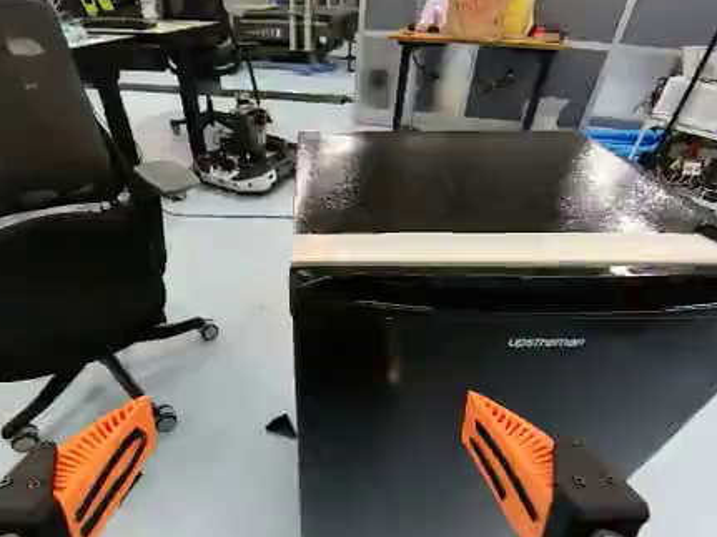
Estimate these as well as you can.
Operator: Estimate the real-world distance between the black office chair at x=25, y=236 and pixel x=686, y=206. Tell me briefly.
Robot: Around 1189 mm, point to point.
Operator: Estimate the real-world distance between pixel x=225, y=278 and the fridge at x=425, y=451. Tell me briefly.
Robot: Around 1328 mm, point to point.
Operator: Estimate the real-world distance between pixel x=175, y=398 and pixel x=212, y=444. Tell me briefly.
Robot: Around 208 mm, point to point.
